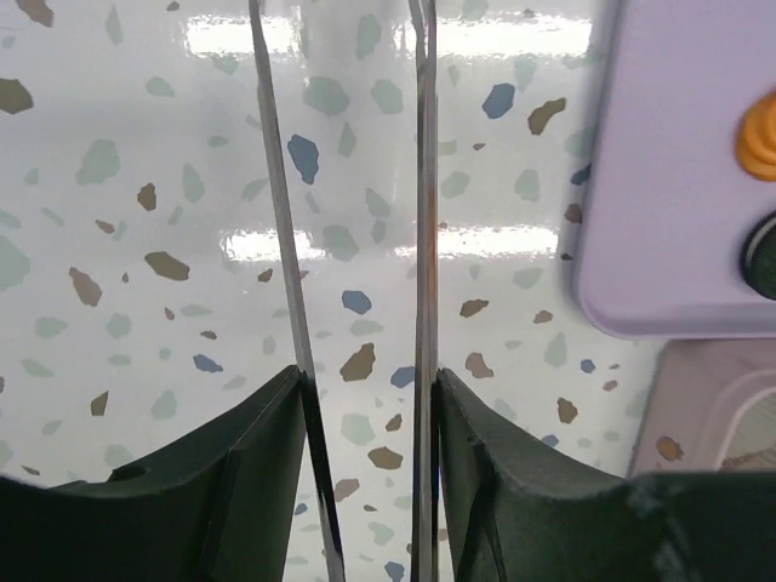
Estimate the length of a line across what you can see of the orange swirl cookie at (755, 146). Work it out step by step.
Actual span ≈ 3.2 cm
Edges: (755, 103), (755, 177)
Span in pixels = 177 - 103 = 74 px
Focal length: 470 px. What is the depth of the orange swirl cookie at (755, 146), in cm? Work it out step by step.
Distance = focal length × actual span / span in pixels = 470 × 3.2 / 74 = 20.3 cm
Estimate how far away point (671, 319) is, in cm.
24.9
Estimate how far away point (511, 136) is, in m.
0.211
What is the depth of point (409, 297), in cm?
23.9
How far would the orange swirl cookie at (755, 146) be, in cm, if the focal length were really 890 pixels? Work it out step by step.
Distance = focal length × actual span / span in pixels = 890 × 3.2 / 74 = 38.5 cm
